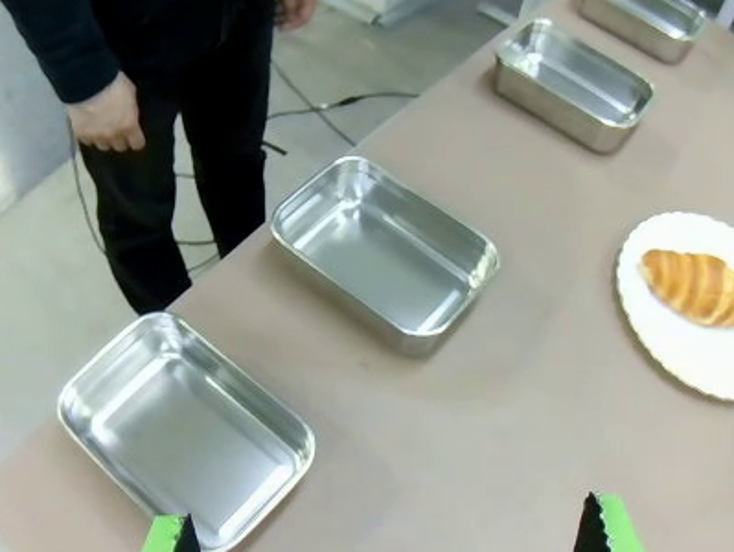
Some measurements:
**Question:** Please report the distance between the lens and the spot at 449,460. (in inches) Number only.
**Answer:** 20.9

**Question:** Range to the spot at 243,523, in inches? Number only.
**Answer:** 18.7

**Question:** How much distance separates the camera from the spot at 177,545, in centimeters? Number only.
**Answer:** 12.1

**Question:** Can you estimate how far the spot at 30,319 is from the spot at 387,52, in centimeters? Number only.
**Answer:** 141.9

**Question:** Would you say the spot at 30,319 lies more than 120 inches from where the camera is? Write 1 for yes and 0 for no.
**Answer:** 0

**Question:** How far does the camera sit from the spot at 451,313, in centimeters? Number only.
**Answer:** 57.0

